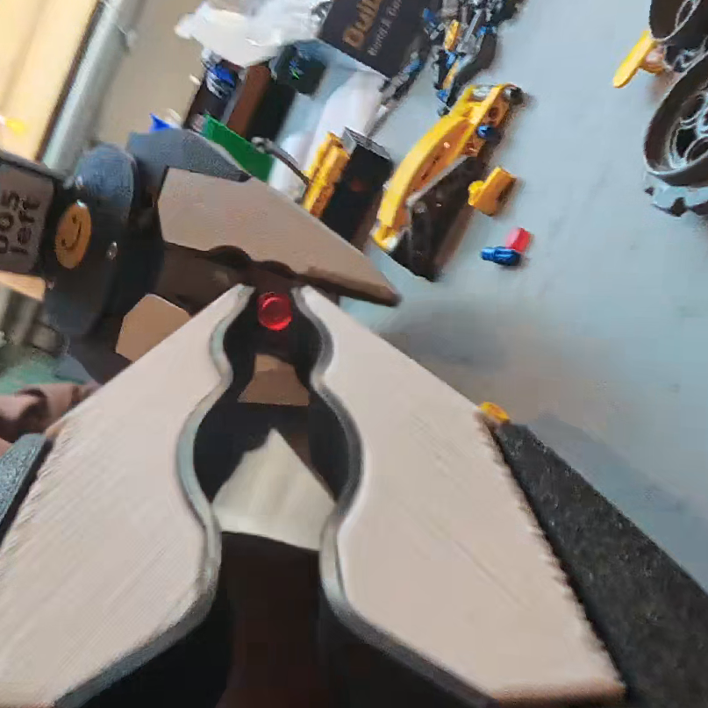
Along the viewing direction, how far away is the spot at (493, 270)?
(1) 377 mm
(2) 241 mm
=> 2
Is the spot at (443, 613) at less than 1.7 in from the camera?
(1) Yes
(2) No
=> 2
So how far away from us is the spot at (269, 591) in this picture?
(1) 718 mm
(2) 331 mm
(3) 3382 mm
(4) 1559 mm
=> 2
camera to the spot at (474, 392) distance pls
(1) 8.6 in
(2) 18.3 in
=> 1
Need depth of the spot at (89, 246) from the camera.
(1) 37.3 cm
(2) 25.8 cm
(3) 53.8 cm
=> 2
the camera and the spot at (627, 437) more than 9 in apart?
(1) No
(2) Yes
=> 1
